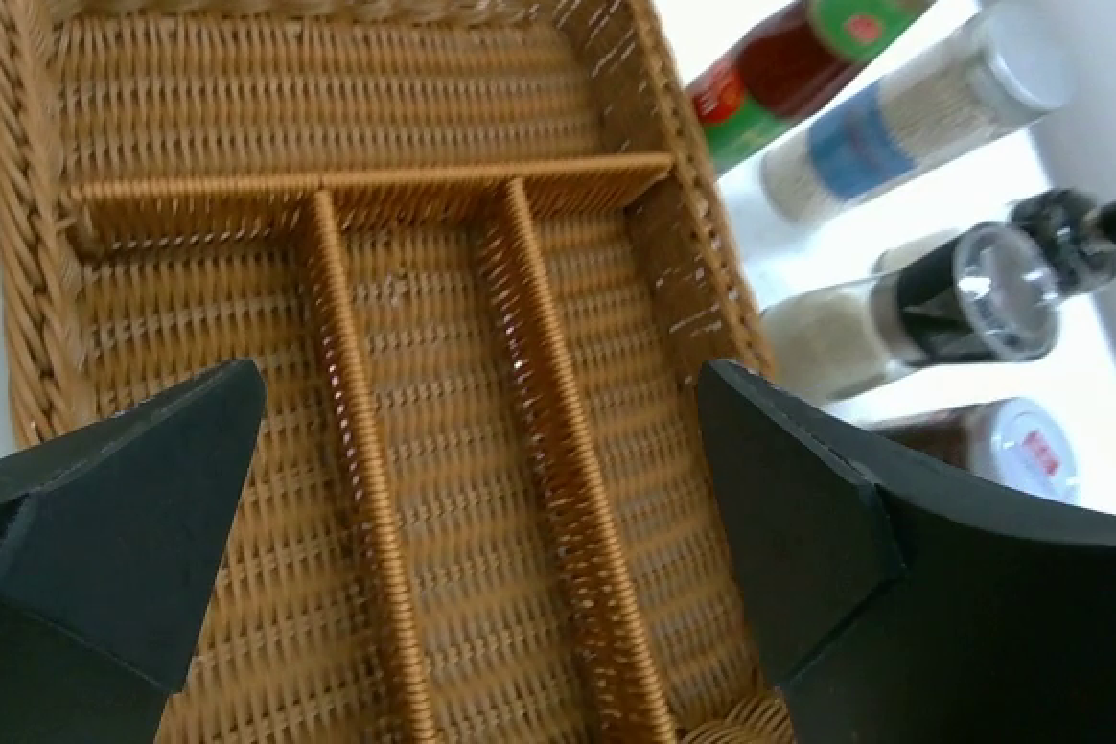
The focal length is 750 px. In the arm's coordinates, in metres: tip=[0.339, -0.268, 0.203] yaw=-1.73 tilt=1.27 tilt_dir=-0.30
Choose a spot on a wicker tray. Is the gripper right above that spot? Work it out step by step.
Wicker tray: at (374, 154)
Going straight down, the gripper lands at: (311, 478)
Gap right in the image ≈ 0.016 m
Gap up in the image ≈ 0.151 m
Image right, in the arm's axes = (cos(yaw), sin(yaw)) = (cos(-1.73), sin(-1.73)) = (-0.159, -0.987)
Image up, in the arm's axes = (-sin(yaw), cos(yaw)) = (0.987, -0.159)
Move = gap right × image right + gap up × image up = 0.016 × (-0.159, -0.987) + 0.151 × (0.987, -0.159) = (0.146, -0.040) m
New position = tip + move = (0.339, -0.268) + (0.146, -0.040) = (0.485, -0.308) m
Length of the move = √(0.146² + (-0.040)²) = 0.151 m
Lined up (within 0.02 m)? 0.151 ≥ 0.02, so no
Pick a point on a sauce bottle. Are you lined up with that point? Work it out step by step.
Sauce bottle: at (789, 68)
Going straight down, the gripper lands at: (311, 478)
Gap right in the image ≈ 0.182 m
Gap up in the image ≈ 0.180 m
Image right, in the arm's axes = (cos(yaw), sin(yaw)) = (cos(-1.73), sin(-1.73)) = (-0.159, -0.987)
Image up, in the arm's axes = (-sin(yaw), cos(yaw)) = (0.987, -0.159)
Move = gap right × image right + gap up × image up = 0.182 × (-0.159, -0.987) + 0.180 × (0.987, -0.159) = (0.149, -0.208) m
New position = tip + move = (0.339, -0.268) + (0.149, -0.208) = (0.488, -0.476) m
Length of the move = √(0.149² + (-0.208)²) = 0.256 m
Lined up (within 0.02 m)? 0.256 ≥ 0.02, so no
